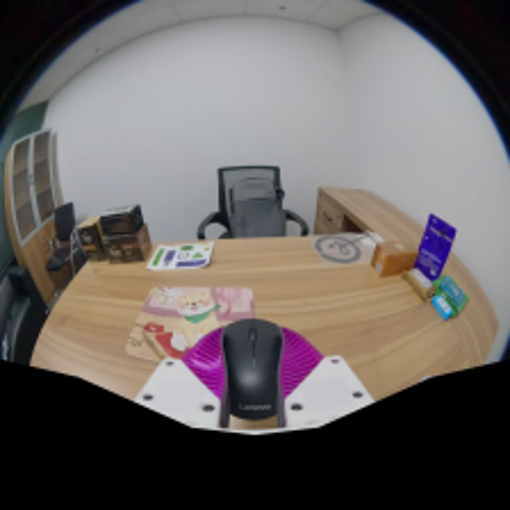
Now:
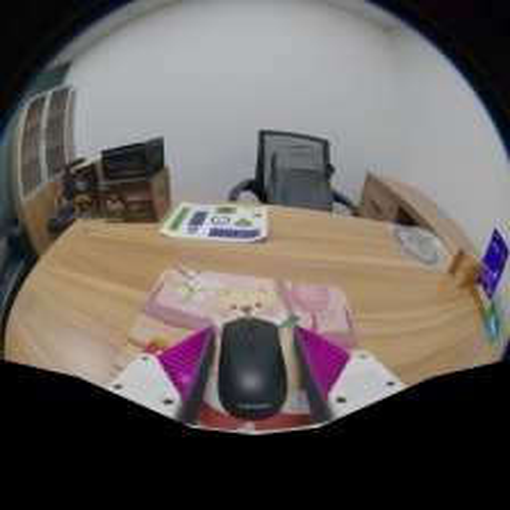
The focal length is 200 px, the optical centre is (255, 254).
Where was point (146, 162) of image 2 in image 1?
[131, 224]
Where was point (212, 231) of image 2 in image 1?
[178, 263]
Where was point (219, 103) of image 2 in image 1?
[184, 144]
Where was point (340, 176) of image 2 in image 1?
[298, 194]
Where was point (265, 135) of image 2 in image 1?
[223, 171]
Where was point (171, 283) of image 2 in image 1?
[156, 295]
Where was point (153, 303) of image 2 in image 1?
[147, 306]
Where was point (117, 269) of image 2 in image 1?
[124, 292]
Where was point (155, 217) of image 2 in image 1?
[142, 258]
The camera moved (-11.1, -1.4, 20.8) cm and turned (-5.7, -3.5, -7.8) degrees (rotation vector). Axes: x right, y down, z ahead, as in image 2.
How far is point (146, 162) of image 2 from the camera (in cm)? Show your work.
Match in image 1: (131, 224)
Lens distortion: too large to triangulate
Depth by eye ~ 29.8 cm
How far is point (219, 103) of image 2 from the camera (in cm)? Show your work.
Match in image 1: (184, 144)
Lens distortion: too large to triangulate
Depth by eye ~ 112.7 cm
